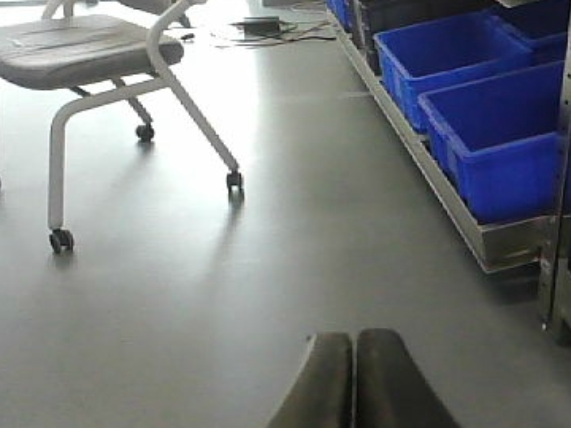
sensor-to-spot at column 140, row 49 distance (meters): 2.00
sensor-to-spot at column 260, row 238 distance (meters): 2.00
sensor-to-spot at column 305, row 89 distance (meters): 2.93
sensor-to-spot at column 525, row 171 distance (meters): 1.52
